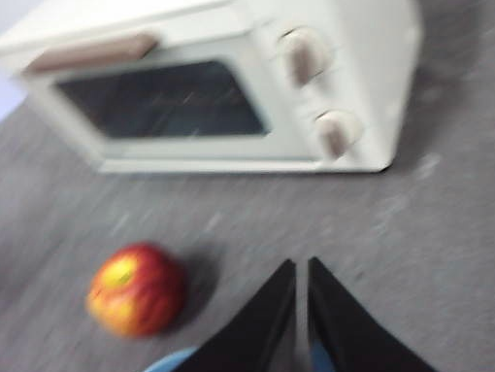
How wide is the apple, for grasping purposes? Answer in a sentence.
It's about 2.9 in across.

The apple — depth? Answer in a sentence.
Its depth is about 13.3 in.

